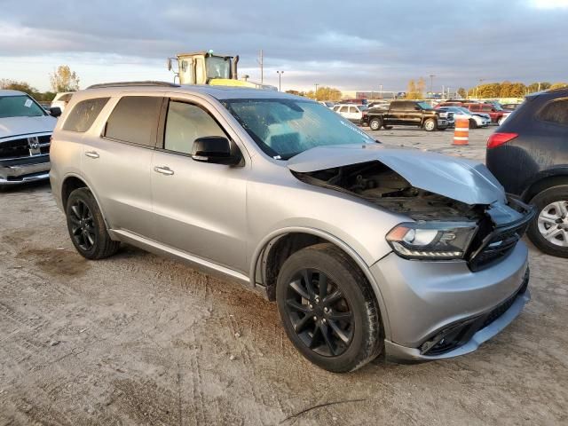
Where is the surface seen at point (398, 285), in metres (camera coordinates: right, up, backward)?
(0.61, -0.39, -2.53)

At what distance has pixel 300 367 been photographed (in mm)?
3045

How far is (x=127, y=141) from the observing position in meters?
4.32

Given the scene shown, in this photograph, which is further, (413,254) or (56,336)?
(56,336)

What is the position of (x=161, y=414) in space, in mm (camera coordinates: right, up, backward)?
(-670, -1108, -2604)

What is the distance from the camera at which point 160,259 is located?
5035 millimetres

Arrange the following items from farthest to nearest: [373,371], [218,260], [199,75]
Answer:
[199,75]
[218,260]
[373,371]

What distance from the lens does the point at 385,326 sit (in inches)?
104

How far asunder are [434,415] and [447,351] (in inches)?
13.8

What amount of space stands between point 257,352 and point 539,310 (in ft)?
7.63

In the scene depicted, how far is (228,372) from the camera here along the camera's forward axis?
9.86 feet

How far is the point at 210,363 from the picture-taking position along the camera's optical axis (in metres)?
3.10

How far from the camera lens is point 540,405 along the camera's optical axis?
266cm

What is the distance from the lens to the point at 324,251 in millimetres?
2842

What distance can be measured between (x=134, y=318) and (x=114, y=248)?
1420mm

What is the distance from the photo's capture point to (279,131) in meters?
3.72

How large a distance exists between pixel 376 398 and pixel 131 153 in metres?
2.87

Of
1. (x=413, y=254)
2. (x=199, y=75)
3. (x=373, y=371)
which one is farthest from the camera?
(x=199, y=75)

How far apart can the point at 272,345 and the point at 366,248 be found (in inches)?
45.2

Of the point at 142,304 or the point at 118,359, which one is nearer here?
the point at 118,359

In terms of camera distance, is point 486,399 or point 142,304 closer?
point 486,399

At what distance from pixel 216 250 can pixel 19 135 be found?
6900 millimetres

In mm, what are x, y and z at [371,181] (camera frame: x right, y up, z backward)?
(626, 226, -3396)
